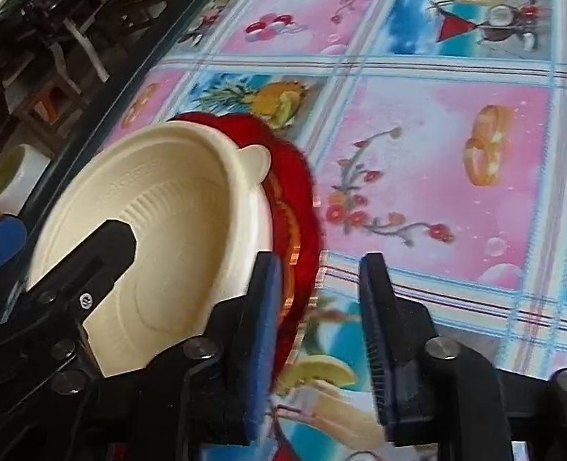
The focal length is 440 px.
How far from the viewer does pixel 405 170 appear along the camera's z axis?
22.8 cm

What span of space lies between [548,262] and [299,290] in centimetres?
11.3

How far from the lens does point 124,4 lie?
1350 millimetres

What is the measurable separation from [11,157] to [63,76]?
0.52 metres

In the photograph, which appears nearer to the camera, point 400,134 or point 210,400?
point 210,400

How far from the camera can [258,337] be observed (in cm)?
8.9

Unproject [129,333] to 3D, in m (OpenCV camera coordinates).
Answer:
(-0.084, 0.058, 0.225)

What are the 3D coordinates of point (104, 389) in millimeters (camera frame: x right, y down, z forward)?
(-35, 32, 77)

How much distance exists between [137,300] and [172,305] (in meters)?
0.03

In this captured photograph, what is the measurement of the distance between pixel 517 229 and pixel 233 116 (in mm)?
162

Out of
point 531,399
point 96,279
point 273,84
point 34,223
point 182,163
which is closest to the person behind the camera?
point 531,399

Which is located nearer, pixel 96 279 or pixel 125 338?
pixel 96 279

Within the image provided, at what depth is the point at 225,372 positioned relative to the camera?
8.0 centimetres

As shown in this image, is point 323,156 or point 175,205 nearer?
point 175,205

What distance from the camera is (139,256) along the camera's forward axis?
0.804 feet

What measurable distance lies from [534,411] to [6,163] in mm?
1734

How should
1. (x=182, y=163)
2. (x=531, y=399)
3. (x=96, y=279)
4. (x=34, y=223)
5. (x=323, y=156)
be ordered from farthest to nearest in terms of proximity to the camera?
1. (x=34, y=223)
2. (x=323, y=156)
3. (x=182, y=163)
4. (x=96, y=279)
5. (x=531, y=399)

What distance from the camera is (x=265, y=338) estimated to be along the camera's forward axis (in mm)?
90

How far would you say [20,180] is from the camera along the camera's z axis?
4.240 feet

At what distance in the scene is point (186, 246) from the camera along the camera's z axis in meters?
0.23

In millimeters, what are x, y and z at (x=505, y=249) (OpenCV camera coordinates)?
(102, 12, 184)

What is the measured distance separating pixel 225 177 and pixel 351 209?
78 millimetres

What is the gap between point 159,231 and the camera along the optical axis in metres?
0.24
